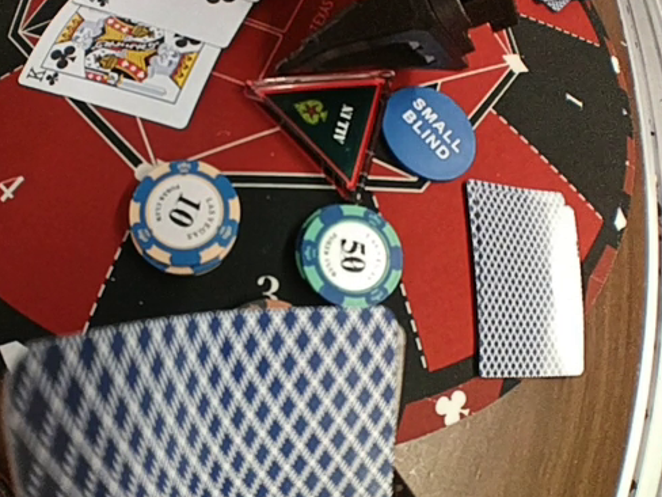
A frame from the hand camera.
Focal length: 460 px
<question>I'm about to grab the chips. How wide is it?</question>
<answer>39 mm</answer>
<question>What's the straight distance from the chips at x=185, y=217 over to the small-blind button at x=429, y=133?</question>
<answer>115 mm</answer>
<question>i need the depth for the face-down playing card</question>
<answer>50 mm</answer>
